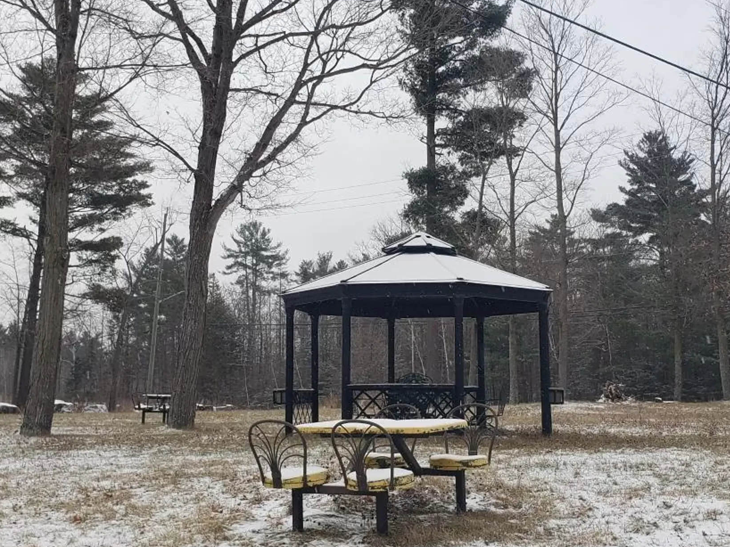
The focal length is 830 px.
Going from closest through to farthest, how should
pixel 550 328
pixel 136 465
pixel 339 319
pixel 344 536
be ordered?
pixel 344 536 → pixel 136 465 → pixel 550 328 → pixel 339 319

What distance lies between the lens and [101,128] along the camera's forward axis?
14.6 m

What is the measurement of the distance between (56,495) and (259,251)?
40205 millimetres

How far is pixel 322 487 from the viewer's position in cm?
527

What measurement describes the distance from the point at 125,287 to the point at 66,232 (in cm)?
2329

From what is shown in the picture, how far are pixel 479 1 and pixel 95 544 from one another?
19.5 metres

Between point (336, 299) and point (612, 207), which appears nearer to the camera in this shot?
point (336, 299)

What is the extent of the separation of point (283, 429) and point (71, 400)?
41.4 m

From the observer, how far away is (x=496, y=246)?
2545 centimetres

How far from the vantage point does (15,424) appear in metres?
16.1

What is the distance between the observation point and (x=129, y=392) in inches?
1691

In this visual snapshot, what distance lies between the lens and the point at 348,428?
523cm

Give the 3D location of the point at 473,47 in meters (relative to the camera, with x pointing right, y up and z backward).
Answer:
(3.14, 6.47, -23.46)

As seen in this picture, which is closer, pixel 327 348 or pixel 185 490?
pixel 185 490

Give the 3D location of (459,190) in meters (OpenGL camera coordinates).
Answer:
(2.72, 2.38, -23.57)

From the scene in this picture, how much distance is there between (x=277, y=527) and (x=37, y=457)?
5.37 m

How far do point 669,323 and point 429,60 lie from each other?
14321 mm

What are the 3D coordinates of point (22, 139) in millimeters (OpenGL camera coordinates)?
(-5516, 2173, -13936)

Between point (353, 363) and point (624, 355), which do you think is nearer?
point (624, 355)

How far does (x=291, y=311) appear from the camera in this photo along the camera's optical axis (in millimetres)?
10971

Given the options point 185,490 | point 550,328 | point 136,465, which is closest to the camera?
point 185,490

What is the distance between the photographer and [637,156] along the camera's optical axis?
32182 mm

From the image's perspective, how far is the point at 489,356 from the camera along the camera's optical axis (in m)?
35.4
